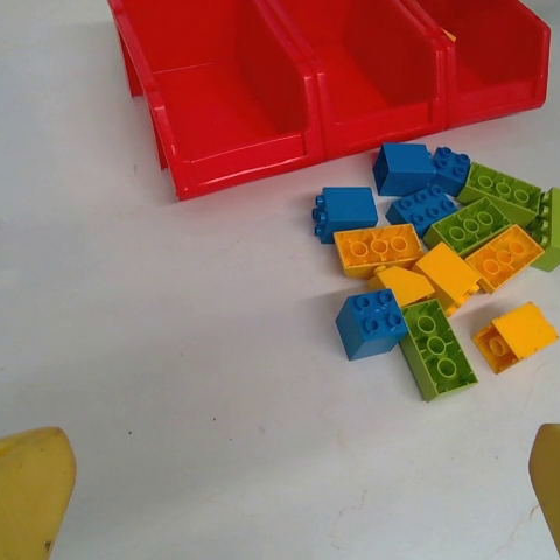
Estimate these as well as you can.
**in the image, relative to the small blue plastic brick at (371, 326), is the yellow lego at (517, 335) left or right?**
right

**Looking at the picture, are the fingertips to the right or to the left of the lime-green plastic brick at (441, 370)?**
left

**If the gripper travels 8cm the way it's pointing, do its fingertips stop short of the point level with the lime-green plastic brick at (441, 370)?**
yes

